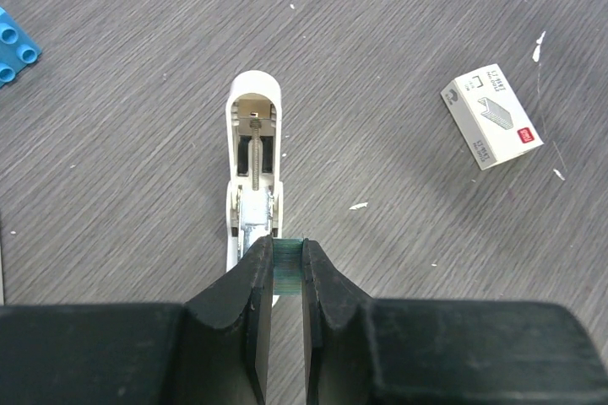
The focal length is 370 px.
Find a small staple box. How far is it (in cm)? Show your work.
Pixel: (490, 116)
Edge pixels: (467, 73), (512, 157)
Span in pixels = √((512 − 467)² + (157 − 73)²) = 95 px
Physical span ≈ 5.4 cm
Depth = focal length × physical span ÷ span in pixels = 370 × 5.4 ÷ 95 = 21.0 cm
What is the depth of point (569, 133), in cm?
22.3
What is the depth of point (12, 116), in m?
0.20
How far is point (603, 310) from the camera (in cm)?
19.6
